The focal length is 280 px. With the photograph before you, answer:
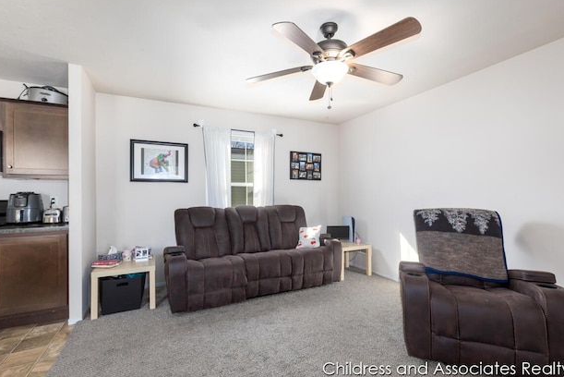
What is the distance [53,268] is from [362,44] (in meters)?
3.30

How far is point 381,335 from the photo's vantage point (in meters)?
2.34

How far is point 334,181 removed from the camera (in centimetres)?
499

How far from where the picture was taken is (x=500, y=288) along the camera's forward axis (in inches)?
84.2

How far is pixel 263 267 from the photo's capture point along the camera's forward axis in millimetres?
3149

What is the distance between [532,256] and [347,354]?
6.10 feet

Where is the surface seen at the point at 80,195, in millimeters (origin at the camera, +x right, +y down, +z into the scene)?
(-1950, 67, 2691)

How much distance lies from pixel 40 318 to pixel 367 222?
4.08 meters

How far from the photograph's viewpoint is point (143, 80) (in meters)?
3.10

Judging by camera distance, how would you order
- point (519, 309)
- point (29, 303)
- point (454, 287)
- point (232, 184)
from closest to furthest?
point (519, 309), point (454, 287), point (29, 303), point (232, 184)

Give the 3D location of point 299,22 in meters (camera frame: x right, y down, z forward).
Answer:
(0.13, -1.22, 2.04)

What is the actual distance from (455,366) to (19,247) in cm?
374

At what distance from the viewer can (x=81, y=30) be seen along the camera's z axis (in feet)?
7.04

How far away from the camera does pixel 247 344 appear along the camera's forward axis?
2.22 metres

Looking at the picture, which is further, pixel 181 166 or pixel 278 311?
pixel 181 166

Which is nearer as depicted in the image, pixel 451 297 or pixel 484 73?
pixel 451 297

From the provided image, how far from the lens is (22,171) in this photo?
275 centimetres

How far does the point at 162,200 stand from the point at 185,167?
542 millimetres

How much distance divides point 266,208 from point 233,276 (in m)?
1.22

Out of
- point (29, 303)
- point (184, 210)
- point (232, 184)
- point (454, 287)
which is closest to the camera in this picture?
point (454, 287)

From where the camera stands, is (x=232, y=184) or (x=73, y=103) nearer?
(x=73, y=103)

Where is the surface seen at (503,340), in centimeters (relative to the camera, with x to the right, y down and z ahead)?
(144, 98, 177)

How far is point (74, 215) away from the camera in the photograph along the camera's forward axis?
267 centimetres
